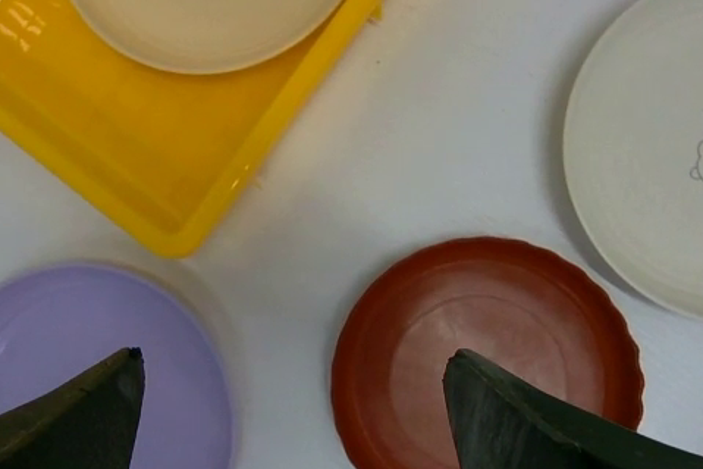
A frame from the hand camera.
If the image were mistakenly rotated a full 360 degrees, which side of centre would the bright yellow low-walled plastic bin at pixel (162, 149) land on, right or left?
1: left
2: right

1

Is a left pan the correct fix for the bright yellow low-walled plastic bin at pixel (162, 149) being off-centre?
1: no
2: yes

2

